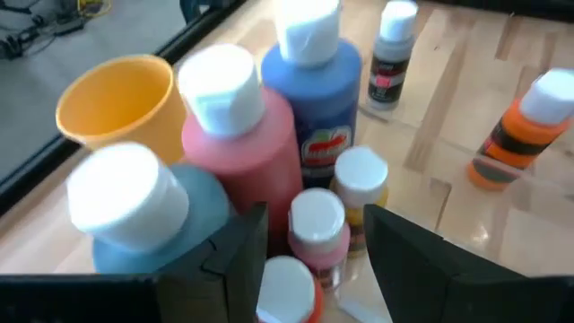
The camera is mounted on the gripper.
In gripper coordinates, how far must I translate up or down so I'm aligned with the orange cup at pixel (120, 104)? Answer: 0.021 m up.
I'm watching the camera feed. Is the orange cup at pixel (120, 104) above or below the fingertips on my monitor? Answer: Above.
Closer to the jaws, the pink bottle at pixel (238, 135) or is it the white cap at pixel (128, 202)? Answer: The pink bottle.
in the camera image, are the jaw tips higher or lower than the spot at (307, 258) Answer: Higher.
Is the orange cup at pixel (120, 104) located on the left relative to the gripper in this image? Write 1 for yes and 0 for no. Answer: 1
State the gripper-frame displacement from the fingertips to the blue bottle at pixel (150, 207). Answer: 0.047 m to the left / 0.019 m up / 0.029 m back.
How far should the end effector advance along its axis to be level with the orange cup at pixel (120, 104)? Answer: 0.139 m.
